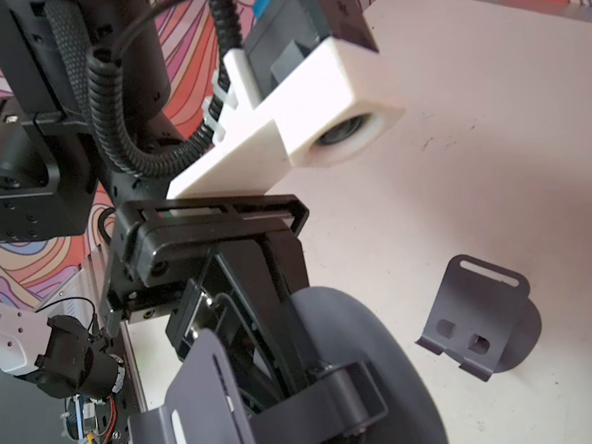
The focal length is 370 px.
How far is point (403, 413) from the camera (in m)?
0.115
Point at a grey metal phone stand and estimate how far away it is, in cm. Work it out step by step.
Location: (482, 326)
Edge pixels: (435, 300), (536, 341)
Size in the image = sqrt((536 - 435)**2 + (341 - 300)**2) = 109 px
Physical size ~ 9.7 cm
Depth = focal length * physical size / size in the image = 370 * 9.7 / 109 = 32.9 cm
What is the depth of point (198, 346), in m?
0.128
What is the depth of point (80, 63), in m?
0.163
